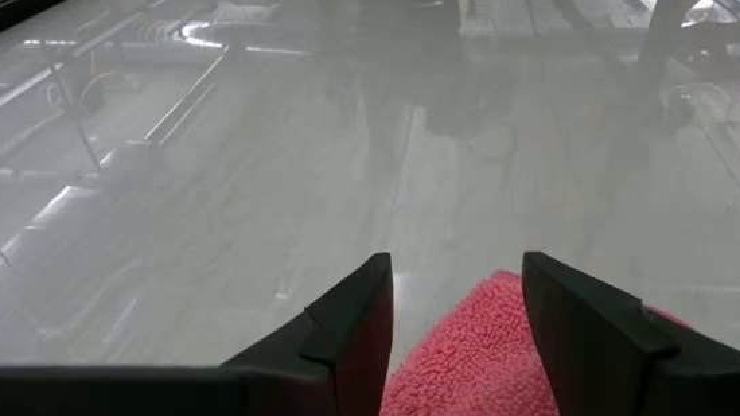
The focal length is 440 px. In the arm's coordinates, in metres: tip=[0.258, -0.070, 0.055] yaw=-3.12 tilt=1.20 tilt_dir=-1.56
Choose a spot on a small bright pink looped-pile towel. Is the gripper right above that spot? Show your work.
Small bright pink looped-pile towel: pixel (467, 391)
Where the gripper would land: (438, 389)
Error right in the image ≈ 0.009 m
Error up in the image ≈ -0.001 m
Image right, in the arm's axes = (cos(yaw), sin(yaw)) = (cos(-3.12), sin(-3.12)) = (-1.000, -0.022)
Image up, in the arm's axes = (-sin(yaw), cos(yaw)) = (0.022, -1.000)
Move = error right × image right + error up × image up = 0.009 × (-1.000, -0.022) + (-0.001) × (0.022, -1.000) = (-0.009, 0.001) m
Goal = tip + move = (0.258, -0.070) + (-0.009, 0.001) = (0.249, -0.069) m
Distance to move = √((-0.009)² + 0.001²) = 0.009 m
Lined up (within 0.02 m)? 0.009 < 0.02, so yes
